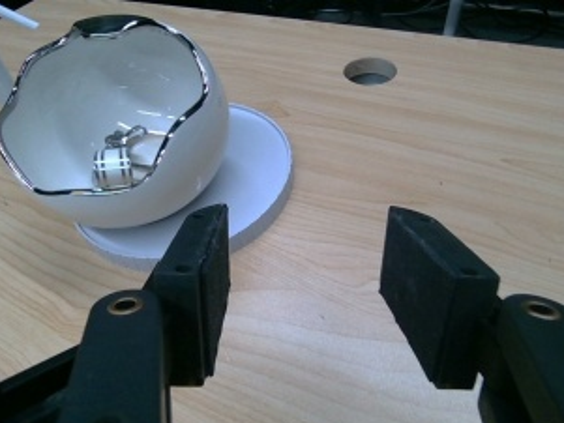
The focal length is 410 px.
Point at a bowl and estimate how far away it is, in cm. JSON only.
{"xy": [109, 128], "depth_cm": 29.5}
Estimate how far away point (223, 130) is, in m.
0.246
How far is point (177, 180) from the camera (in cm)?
22.7
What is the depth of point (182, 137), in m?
0.216
